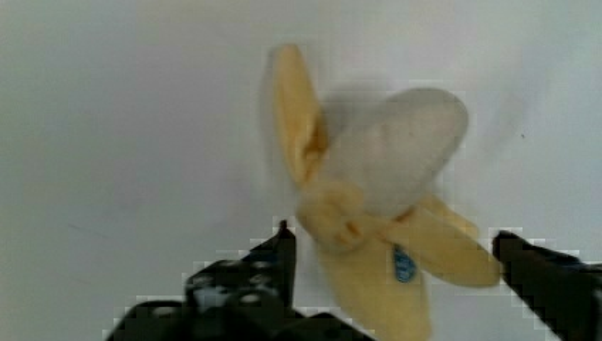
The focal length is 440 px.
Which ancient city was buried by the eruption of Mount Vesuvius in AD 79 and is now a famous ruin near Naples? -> Pompeii
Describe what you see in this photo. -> A soft toy that looks like a partly peeled banana, with yellow peel flaps and a whitish inside, lies on a pale surface. It has a small blue mark on one of its yellow parts. Black gripper parts show along the lower edge of the photo.
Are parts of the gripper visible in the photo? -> Yes, they are.
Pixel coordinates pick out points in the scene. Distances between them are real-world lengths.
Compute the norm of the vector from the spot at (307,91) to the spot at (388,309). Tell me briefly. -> It comes to 9.1 cm.
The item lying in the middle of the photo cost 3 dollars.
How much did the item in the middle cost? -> It cost 3 dollars.
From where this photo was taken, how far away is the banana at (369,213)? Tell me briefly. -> Around 16.5 cm.
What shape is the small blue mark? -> Roughly oval
